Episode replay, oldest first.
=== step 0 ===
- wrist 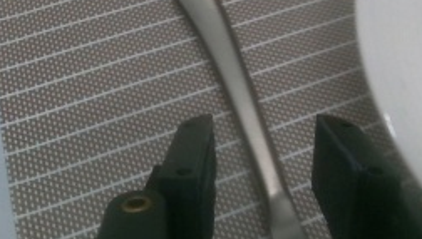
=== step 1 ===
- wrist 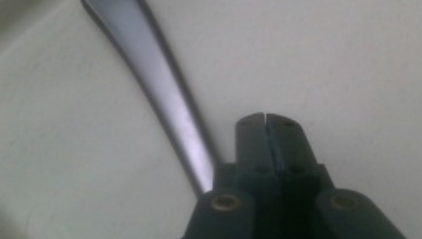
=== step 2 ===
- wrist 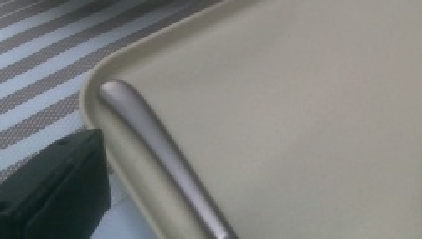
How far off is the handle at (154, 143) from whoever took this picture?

roughly 181 millimetres

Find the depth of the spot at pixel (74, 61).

roughly 219 millimetres

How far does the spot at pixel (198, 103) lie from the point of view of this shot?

roughly 195 millimetres

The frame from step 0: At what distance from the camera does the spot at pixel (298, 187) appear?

roughly 136 millimetres

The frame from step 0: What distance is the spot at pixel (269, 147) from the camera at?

roughly 141 millimetres

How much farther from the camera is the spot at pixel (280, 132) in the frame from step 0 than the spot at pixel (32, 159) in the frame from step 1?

27 millimetres

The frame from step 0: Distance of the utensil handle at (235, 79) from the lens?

roughly 151 millimetres

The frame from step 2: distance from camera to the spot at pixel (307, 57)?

roughly 211 millimetres

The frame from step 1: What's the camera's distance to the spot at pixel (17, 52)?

roughly 126 millimetres

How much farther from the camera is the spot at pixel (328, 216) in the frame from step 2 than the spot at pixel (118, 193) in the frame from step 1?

46 millimetres

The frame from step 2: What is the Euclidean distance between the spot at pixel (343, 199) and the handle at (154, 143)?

roughly 94 millimetres

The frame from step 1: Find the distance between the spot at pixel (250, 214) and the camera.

roughly 66 millimetres

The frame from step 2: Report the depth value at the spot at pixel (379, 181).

roughly 168 millimetres

